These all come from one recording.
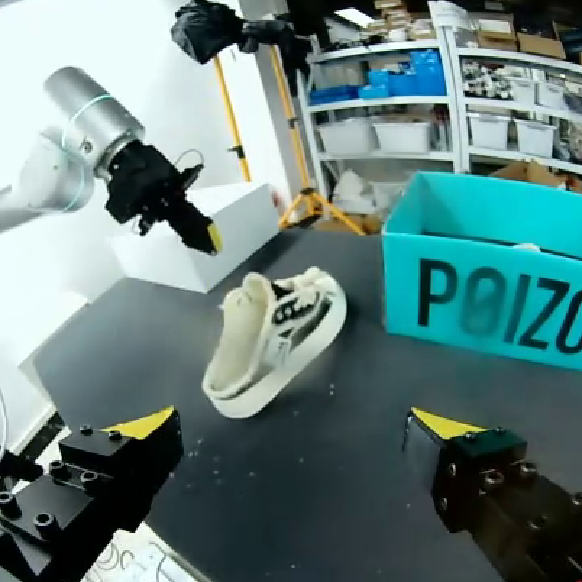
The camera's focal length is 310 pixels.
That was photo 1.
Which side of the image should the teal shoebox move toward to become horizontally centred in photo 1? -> Left.
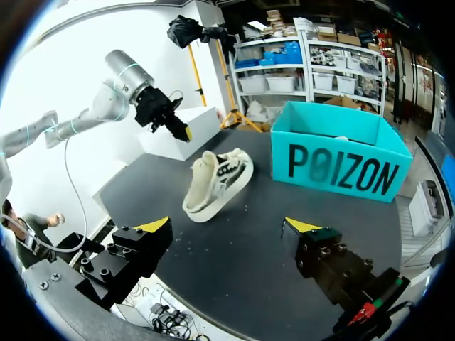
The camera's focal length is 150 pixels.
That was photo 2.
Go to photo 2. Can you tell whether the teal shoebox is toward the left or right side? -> Right.
